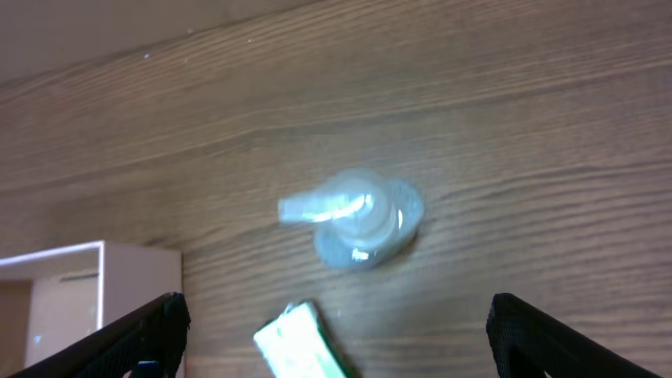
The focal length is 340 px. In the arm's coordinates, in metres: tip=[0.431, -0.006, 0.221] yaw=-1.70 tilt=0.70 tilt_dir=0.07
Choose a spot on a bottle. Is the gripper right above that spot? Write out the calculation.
Bottle: at (364, 208)
Where the gripper would land: (374, 287)
Gap right in the image ≈ 0.005 m (measured in the arm's xy plane; from this camera angle, the point appears left of the landing spot)
Gap up in the image ≈ 0.043 m
Image right, in the arm's axes = (cos(yaw), sin(yaw)) = (cos(-1.70), sin(-1.70)) = (-0.129, -0.992)
Image up, in the arm's axes = (-sin(yaw), cos(yaw)) = (0.992, -0.129)
Move = gap right × image right + gap up × image up = 0.005 × (-0.129, -0.992) + 0.043 × (0.992, -0.129) = (0.042, -0.011) m
Goal = tip + move = (0.431, -0.006) + (0.042, -0.011) = (0.473, -0.017) m
Length of the move = √(0.042² + (-0.011)²) = 0.043 m
Lined up (within 0.02 m)? 0.043 ≥ 0.02, so no
